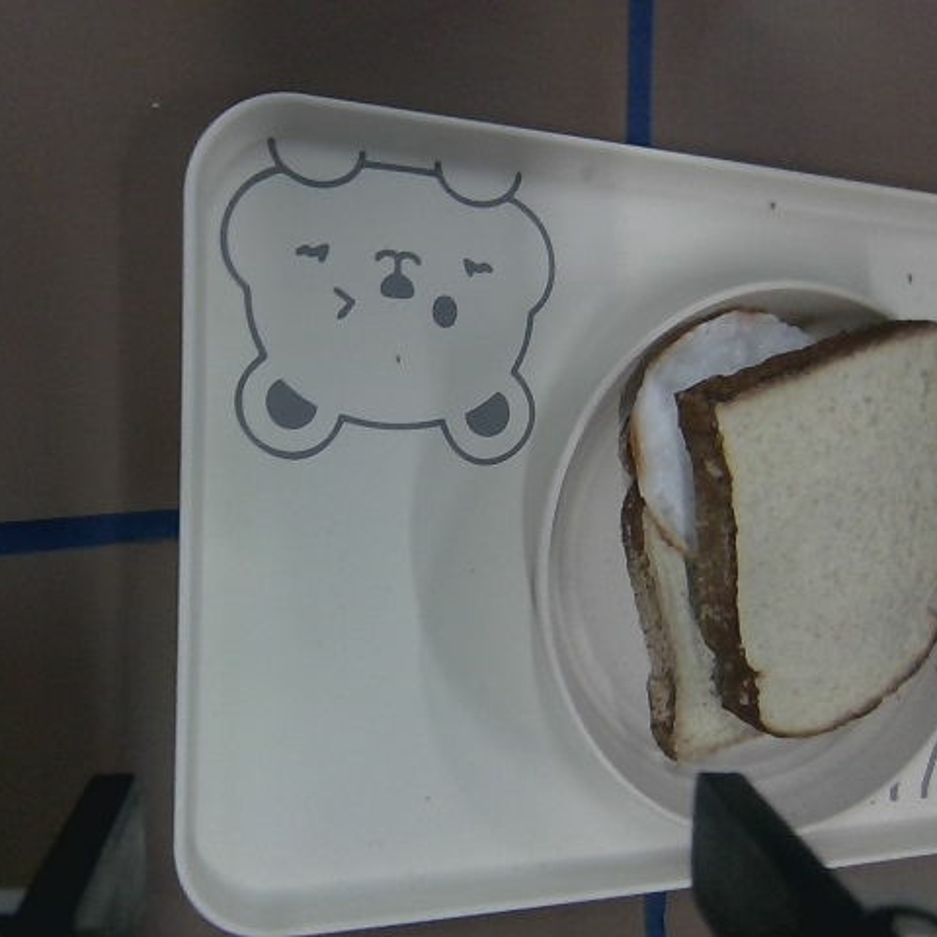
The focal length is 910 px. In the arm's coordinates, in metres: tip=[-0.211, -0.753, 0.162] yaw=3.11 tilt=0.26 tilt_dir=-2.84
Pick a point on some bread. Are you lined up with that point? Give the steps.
Bread: at (816, 444)
Going straight down, the gripper lands at: (279, 643)
Offset right in the image ≈ 0.170 m
Offset up in the image ≈ 0.060 m
Image right, in the arm's axes = (cos(yaw), sin(yaw)) = (cos(3.11), sin(3.11)) = (-1.000, 0.032)
Image up, in the arm's axes = (-sin(yaw), cos(yaw)) = (-0.032, -1.000)
Move = offset right × image right + offset up × image up = 0.170 × (-1.000, 0.032) + 0.060 × (-0.032, -1.000) = (-0.172, -0.055) m
New position = tip + move = (-0.211, -0.753) + (-0.172, -0.055) = (-0.383, -0.808) m
Distance to move = √((-0.172)² + (-0.055)²) = 0.181 m
Lined up (within 0.02 m)? 0.181 ≥ 0.02, so no
